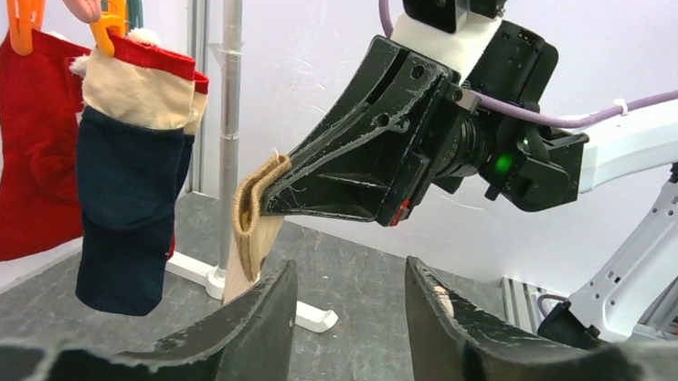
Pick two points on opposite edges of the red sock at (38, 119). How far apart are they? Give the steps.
Real size ≈ 21.3 cm
Edge pixels: (34, 253), (41, 33)
Size in the image = sqrt((41 - 34)^2 + (253 - 33)^2) = 220 px
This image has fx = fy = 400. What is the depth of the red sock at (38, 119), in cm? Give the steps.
Distance = focal length * real size / size in the image = 400 * 21.3 / 220 = 38.7 cm
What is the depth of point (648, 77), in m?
0.63
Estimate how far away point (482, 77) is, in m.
0.28
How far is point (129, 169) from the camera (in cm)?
32.0
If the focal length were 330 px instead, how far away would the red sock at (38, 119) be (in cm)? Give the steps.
Distance = focal length * real size / size in the image = 330 * 21.3 / 220 = 31.9 cm
